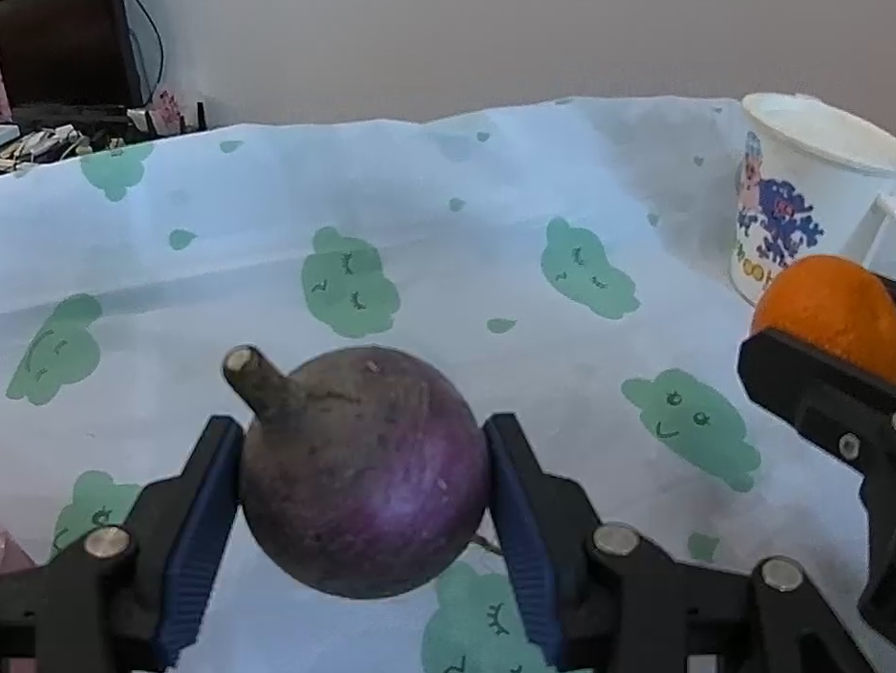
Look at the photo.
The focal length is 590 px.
Question: Would the right arm have the shorter reach to the orange fruit located at (x=837, y=305), if arms stood at the photo's left and right edges?
Answer: Yes.

Question: Before grasping, the arm should get the orange fruit located at (x=837, y=305) into the image centre. Should the camera yaw left or right?
Answer: Right.

